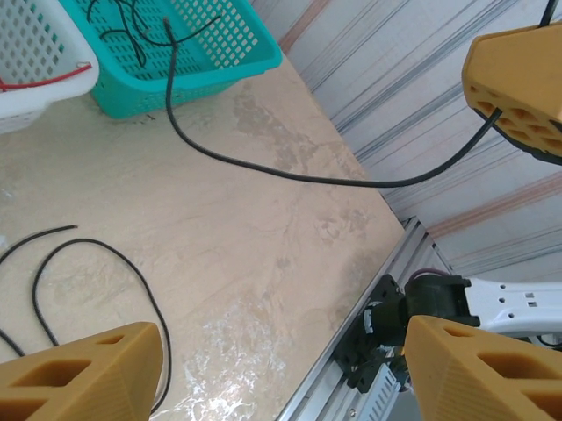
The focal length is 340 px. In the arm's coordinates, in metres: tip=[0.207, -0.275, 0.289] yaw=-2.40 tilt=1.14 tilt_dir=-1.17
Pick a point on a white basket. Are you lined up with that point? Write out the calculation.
White basket: pixel (44, 46)
Where the gripper would land if it went straight down: (81, 391)
Error right in the picture ≈ -0.124 m
Error up in the picture ≈ 0.260 m
Picture right, in the arm's axes = (cos(yaw), sin(yaw)) = (cos(-2.40), sin(-2.40)) = (-0.737, -0.675)
Picture up, in the arm's axes = (-sin(yaw), cos(yaw)) = (0.675, -0.737)
Move = error right × picture right + error up × picture up = -0.124 × (-0.737, -0.675) + 0.260 × (0.675, -0.737) = (0.267, -0.108) m
New position = tip + move = (0.207, -0.275) + (0.267, -0.108) = (0.474, -0.383) m
Distance to move = √(0.267² + (-0.108)²) = 0.288 m
Lined up (within 0.02 m)? 0.288 ≥ 0.02, so no
